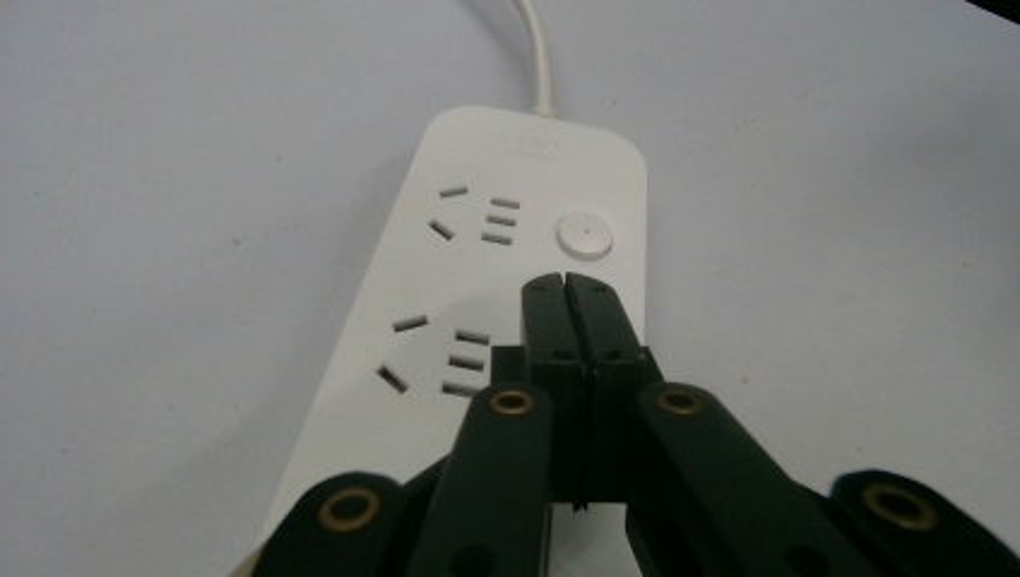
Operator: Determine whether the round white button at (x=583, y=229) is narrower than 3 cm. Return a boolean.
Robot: true
